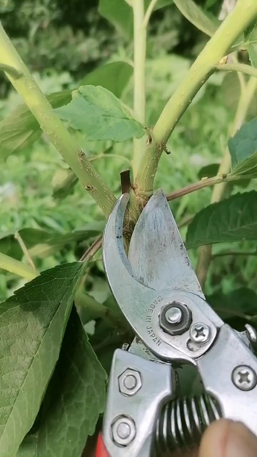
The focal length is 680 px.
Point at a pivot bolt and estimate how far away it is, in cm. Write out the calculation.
Pixel: (175, 318)
Opposite edges: (172, 335), (178, 301)
Size in pixels = √((178 − 172)² + (335 − 301)²) = 35 px
True size ≈ 1.1 cm
Distance from the camera = focal length × true size / size in pixels = 680 × 1.1 / 35 = 21.4 cm
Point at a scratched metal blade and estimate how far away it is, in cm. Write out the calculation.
Pixel: (160, 255)
Opposite edges: (156, 360), (160, 189)
Size in pixels = √((160 − 156)² + (360 − 189)²) = 171 px
True size ≈ 5.8 cm
Distance from the camera = focal length × true size / size in pixels = 680 × 5.8 / 171 = 23.1 cm
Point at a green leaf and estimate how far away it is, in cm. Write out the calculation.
Pixel: (100, 115)
Opposite edges: (70, 103), (143, 134)
Size in pixels = √((143 − 70)² + (134 − 103)²) = 79 px
True size ≈ 2.4 cm
Distance from the camera = focal length × true size / size in pixels = 680 × 2.4 / 79 = 20.7 cm
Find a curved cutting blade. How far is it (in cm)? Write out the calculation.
Pixel: (123, 270)
Opposite edges: (117, 200), (139, 334)
Size in pixels = √((139 − 117)² + (334 − 200)²) = 136 px
True size ≈ 4.5 cm
Distance from the camera = focal length × true size / size in pixels = 680 × 4.5 / 136 = 22.5 cm
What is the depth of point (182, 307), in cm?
22.4
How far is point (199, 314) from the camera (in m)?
0.225
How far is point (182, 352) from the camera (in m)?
0.221
